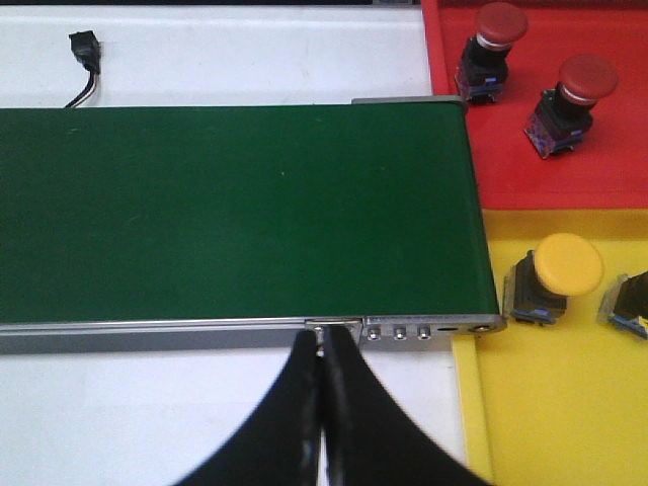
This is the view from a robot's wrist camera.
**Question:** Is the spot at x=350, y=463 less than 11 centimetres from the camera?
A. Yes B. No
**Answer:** A.

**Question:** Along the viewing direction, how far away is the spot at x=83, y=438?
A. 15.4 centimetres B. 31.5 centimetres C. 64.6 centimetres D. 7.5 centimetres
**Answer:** B.

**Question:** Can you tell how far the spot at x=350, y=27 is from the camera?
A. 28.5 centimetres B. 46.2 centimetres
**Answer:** B.

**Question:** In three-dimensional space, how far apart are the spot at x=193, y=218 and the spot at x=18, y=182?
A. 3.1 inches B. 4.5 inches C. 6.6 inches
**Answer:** B.

